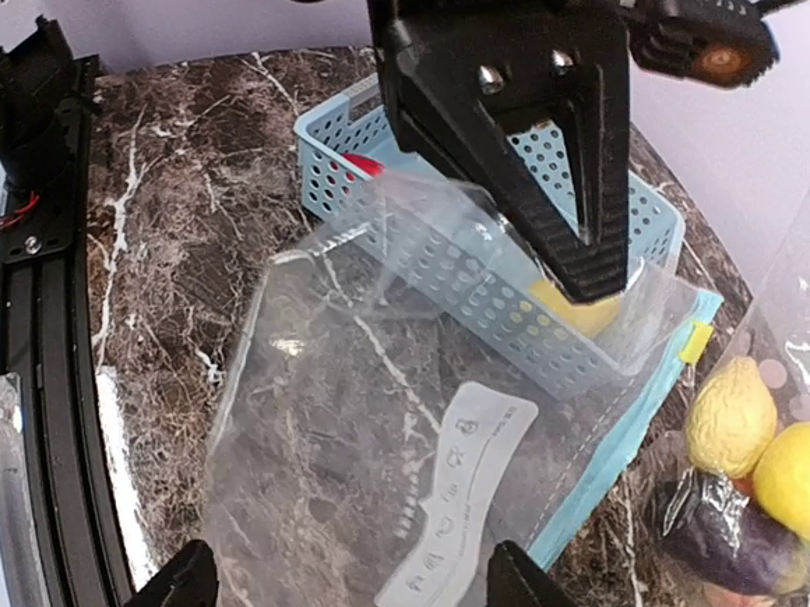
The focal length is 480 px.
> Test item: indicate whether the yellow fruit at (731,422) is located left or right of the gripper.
Right
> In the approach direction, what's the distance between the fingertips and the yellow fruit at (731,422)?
130 mm
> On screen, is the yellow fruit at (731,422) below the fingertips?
No
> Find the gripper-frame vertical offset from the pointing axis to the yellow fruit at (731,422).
75 mm down
